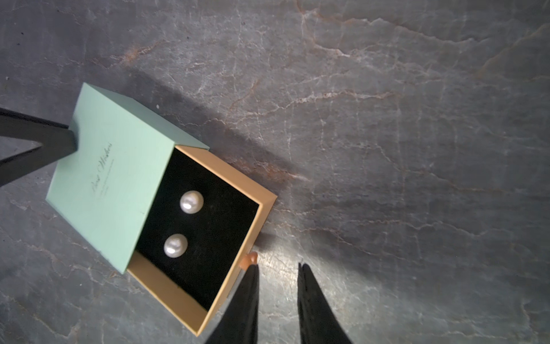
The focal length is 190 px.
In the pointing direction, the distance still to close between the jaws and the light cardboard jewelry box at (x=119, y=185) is 4.3 centimeters.
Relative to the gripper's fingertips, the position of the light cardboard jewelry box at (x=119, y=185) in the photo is higher.
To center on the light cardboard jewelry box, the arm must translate left.
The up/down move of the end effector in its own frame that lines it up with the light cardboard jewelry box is 2.2 centimeters up.
